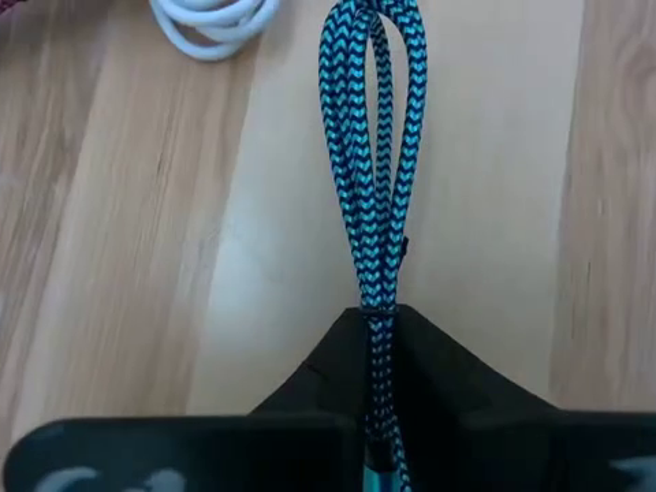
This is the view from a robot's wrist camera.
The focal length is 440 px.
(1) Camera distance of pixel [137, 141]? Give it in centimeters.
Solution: Somewhere near 12.6 centimeters.
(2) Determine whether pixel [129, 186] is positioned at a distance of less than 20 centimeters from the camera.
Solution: Yes
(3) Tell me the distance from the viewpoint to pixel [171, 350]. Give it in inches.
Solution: 4.7 inches.
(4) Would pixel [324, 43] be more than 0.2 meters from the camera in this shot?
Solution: No
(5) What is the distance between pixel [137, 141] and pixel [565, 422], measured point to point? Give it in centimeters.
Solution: Roughly 12.5 centimeters.
